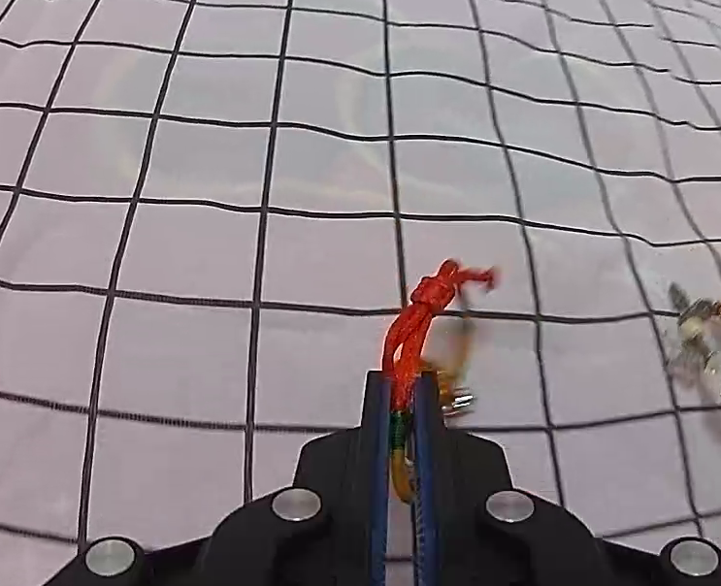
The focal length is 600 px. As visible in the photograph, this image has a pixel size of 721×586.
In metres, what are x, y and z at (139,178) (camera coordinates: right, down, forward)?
(-0.079, -0.039, 0.197)

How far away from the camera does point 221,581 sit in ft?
0.218

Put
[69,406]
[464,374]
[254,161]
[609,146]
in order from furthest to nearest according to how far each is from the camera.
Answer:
[609,146]
[254,161]
[464,374]
[69,406]

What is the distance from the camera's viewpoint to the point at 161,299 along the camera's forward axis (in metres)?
0.179

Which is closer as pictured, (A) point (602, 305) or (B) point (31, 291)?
(B) point (31, 291)

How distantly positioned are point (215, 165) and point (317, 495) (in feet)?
0.486

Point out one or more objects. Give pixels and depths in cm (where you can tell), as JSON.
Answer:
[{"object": "red cord bracelet", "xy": [424, 312]}, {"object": "white checked sheet", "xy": [206, 122], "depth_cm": 21.4}]

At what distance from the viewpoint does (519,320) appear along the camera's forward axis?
0.197m

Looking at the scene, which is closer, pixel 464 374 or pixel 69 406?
pixel 69 406

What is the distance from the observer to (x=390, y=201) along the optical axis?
0.211 metres

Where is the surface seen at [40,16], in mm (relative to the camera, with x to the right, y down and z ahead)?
(-153, -124, 228)

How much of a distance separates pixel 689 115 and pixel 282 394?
0.252 meters

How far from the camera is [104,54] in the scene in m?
0.222

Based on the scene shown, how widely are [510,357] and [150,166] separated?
0.141 metres

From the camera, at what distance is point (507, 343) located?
7.57 inches

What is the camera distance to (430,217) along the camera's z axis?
0.211 meters

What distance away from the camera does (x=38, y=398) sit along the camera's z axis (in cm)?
15.6
